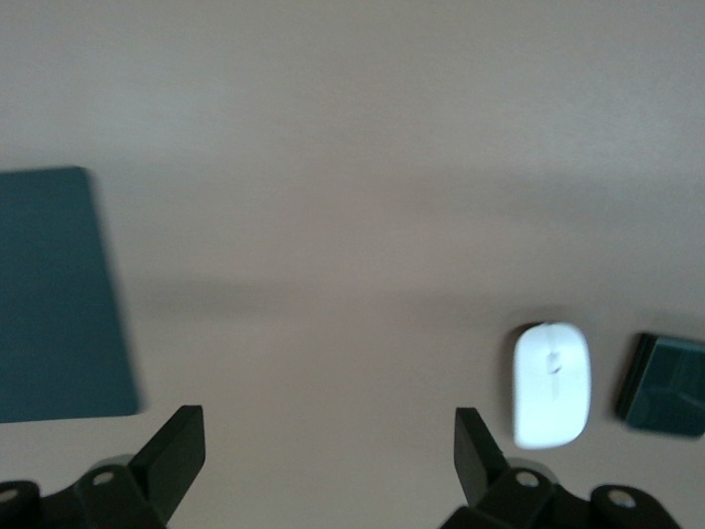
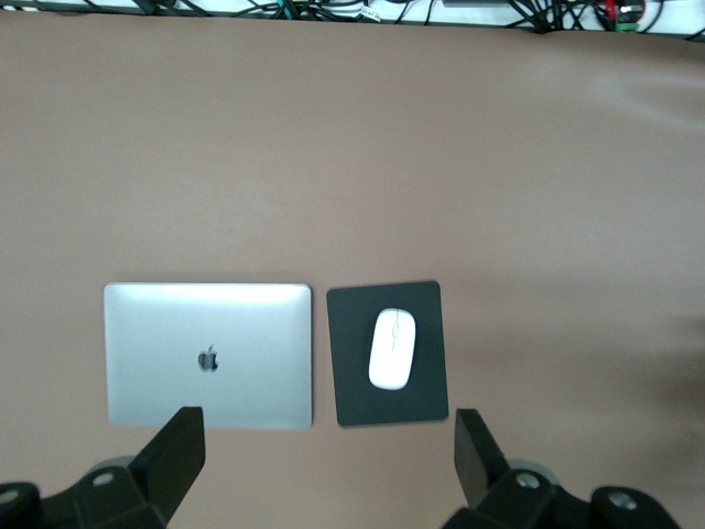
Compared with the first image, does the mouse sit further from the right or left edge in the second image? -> right
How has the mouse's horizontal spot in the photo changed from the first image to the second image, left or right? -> left
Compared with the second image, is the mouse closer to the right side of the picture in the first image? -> yes
